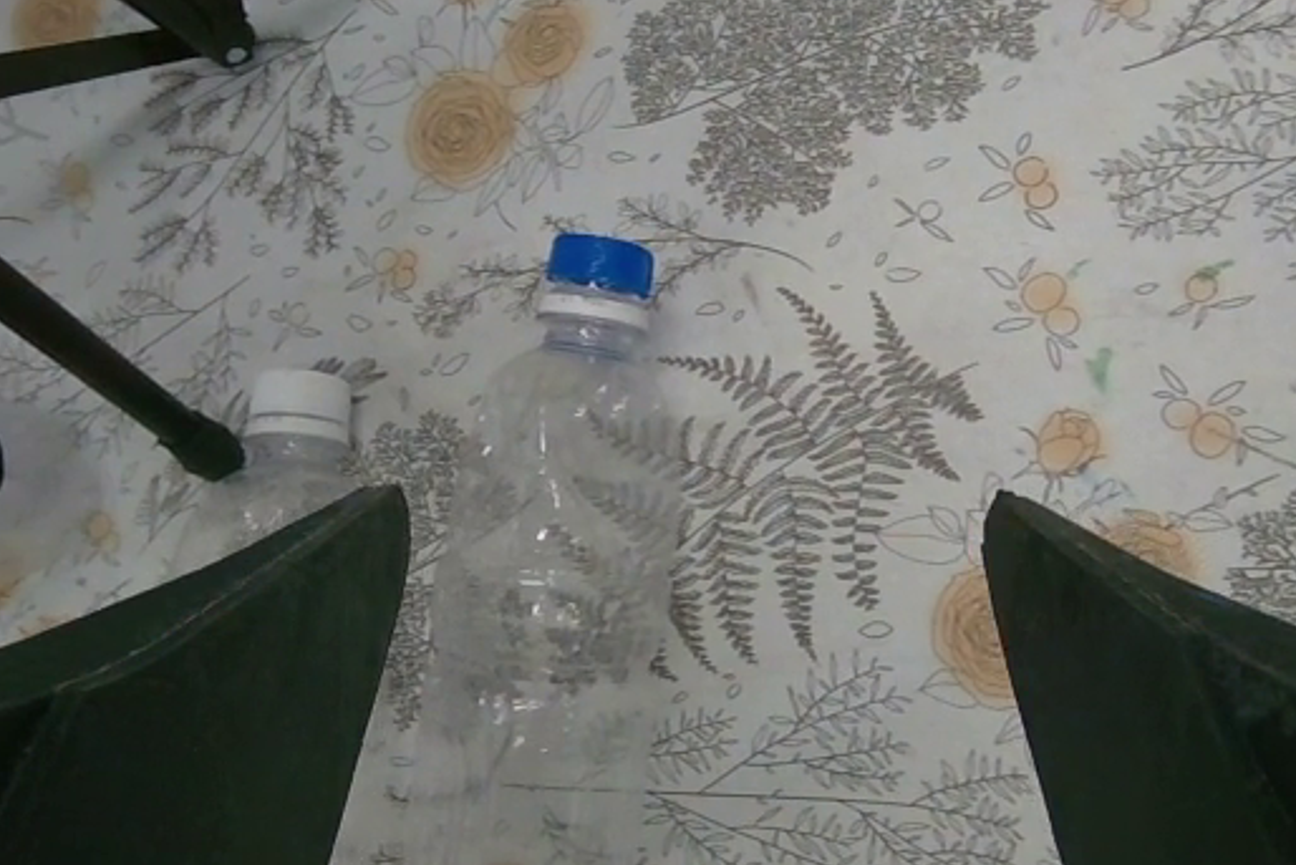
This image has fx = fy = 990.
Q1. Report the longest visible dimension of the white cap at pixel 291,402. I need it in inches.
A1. 1.1 inches

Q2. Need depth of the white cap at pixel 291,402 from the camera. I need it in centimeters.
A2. 30.6 centimeters

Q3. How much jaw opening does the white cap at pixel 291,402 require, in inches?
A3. 0.8 inches

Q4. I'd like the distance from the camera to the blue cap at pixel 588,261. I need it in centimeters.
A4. 27.4 centimeters

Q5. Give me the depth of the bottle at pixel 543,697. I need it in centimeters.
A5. 30.6 centimeters

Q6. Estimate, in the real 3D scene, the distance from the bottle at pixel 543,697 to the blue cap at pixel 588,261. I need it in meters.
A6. 0.136 meters

